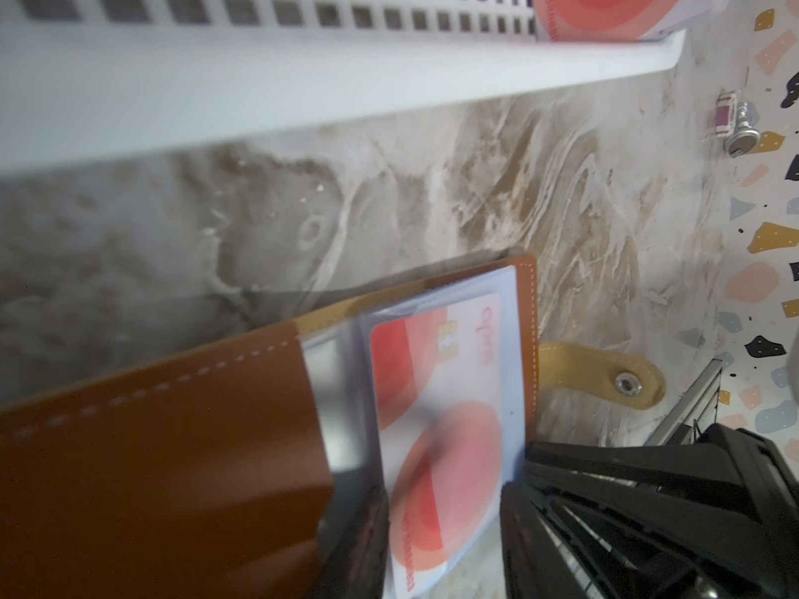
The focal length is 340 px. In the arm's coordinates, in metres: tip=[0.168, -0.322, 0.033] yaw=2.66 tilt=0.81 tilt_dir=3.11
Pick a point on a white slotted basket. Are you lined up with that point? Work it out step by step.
White slotted basket: at (186, 94)
Where the gripper would land if lowered straight down: (414, 488)
Offset right in the image ≈ -0.052 m
Offset up in the image ≈ 0.079 m
Image right, in the arm's axes = (cos(yaw), sin(yaw)) = (cos(2.66), sin(2.66)) = (-0.886, 0.463)
Image up, in the arm's axes = (-sin(yaw), cos(yaw)) = (-0.463, -0.886)
Move = offset right × image right + offset up × image up = -0.052 × (-0.886, 0.463) + 0.079 × (-0.463, -0.886) = (0.009, -0.094) m
New position = tip + move = (0.168, -0.322) + (0.009, -0.094) = (0.177, -0.416) m
Length of the move = √(0.009² + (-0.094)²) = 0.094 m
Lined up (within 0.02 m)? 0.094 ≥ 0.02, so no
